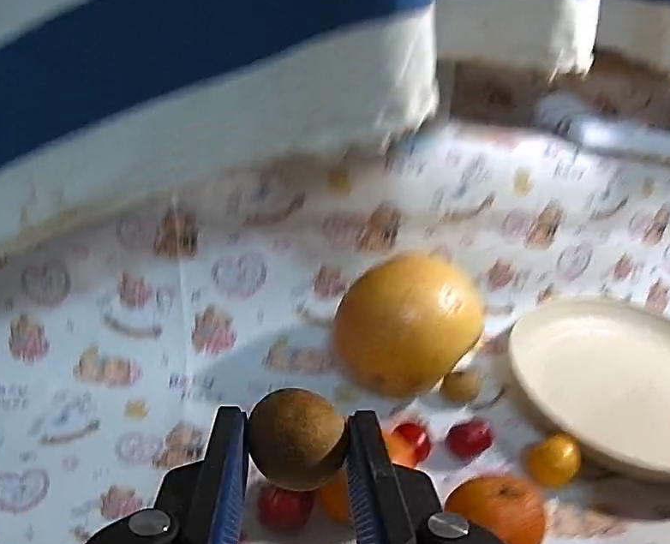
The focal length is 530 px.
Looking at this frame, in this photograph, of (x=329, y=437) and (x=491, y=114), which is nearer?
(x=329, y=437)

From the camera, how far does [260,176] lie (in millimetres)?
315

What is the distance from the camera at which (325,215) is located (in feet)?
1.100

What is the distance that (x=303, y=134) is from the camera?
0.227 meters

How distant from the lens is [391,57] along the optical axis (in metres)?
0.203

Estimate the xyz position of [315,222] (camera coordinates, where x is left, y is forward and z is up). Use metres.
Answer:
(0.012, 0.337, 0.032)

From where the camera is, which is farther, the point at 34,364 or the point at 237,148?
the point at 34,364

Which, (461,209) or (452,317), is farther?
(461,209)

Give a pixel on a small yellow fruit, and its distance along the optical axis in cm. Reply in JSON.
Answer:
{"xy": [555, 458], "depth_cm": 25.0}

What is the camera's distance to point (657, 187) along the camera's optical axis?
385 millimetres

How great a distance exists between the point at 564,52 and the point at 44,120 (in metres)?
0.283

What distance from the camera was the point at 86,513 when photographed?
0.227 m

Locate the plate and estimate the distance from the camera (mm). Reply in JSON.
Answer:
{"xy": [611, 381], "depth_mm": 333}

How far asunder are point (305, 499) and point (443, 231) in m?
0.208

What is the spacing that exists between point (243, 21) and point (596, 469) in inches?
12.04

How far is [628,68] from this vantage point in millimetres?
488

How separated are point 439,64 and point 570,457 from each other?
0.254m

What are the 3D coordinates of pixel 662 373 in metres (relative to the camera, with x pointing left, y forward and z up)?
(-0.250, 0.338, -0.074)

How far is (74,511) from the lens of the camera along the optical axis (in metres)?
0.227

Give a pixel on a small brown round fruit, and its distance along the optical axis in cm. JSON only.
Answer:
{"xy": [298, 441], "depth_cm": 11.1}
